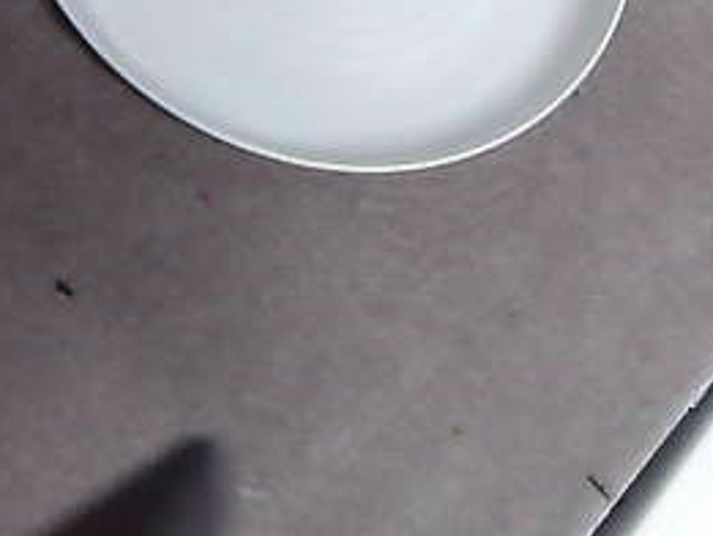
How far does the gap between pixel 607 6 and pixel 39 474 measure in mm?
213

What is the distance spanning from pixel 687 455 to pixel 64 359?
0.180 metres

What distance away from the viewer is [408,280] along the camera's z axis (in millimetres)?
364

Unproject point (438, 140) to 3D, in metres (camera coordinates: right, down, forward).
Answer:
(0.024, -0.037, 0.366)

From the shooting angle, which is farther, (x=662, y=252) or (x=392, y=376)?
(x=662, y=252)

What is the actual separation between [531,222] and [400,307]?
0.162 feet

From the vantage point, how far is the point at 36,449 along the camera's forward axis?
0.335m

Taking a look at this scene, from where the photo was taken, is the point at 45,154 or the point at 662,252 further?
the point at 662,252

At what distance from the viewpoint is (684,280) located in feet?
1.257

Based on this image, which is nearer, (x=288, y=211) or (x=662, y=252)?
(x=288, y=211)

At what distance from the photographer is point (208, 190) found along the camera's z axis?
357mm

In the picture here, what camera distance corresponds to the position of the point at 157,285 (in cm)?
34.9

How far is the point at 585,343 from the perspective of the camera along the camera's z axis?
1.221 ft

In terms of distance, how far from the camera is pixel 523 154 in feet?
1.246

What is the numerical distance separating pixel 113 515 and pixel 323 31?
0.903ft

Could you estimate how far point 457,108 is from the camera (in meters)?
0.372

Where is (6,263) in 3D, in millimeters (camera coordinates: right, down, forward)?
(-89, -2, 342)

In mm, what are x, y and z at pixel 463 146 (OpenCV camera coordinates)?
(31, -36, 365)

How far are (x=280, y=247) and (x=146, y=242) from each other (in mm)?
36

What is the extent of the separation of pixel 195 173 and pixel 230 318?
0.137ft

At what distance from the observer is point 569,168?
1.256ft
